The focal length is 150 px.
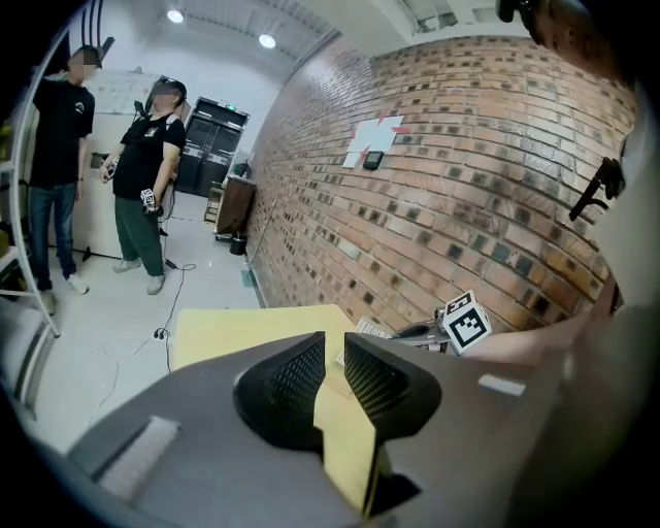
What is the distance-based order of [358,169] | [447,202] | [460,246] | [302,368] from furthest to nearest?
[358,169] > [447,202] > [460,246] > [302,368]

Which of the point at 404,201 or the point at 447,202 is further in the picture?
the point at 404,201

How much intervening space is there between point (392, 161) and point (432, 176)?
0.652 feet

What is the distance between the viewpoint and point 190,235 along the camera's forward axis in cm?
188.3

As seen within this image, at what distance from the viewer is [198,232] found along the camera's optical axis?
207.3cm

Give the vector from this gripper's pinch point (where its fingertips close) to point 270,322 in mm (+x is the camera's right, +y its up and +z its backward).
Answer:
(-203, -147, -345)

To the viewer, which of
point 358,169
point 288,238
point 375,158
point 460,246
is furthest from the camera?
point 288,238

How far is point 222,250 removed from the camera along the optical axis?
2.01 metres

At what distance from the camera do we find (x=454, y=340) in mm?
197

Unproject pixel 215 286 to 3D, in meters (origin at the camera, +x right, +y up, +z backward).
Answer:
(-1.209, -0.277, -1.372)

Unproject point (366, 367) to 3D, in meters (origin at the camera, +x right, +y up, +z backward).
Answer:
(0.021, -0.067, -0.084)

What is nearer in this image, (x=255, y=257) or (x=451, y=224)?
(x=451, y=224)

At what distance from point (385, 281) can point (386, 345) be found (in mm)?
498

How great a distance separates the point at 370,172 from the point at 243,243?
210.3 cm

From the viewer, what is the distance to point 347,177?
760mm

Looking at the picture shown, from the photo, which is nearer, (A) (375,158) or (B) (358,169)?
(A) (375,158)

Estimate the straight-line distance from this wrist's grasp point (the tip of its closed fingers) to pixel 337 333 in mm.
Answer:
483

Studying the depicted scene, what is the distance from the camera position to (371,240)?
2.026ft

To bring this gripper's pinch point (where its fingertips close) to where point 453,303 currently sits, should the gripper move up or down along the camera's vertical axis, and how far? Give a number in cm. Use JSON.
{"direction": "down", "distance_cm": 3.2}

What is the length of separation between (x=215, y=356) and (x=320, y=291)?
22.93 inches

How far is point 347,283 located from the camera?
0.69 metres

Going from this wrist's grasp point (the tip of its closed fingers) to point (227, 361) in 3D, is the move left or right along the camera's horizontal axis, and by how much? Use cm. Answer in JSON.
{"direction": "left", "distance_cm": 6.2}

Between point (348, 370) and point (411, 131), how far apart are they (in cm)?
80.8

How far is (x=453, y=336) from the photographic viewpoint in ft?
0.65

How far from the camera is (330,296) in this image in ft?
2.48

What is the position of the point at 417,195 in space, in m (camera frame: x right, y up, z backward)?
(0.301, 0.228, -0.491)

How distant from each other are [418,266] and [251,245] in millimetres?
2022
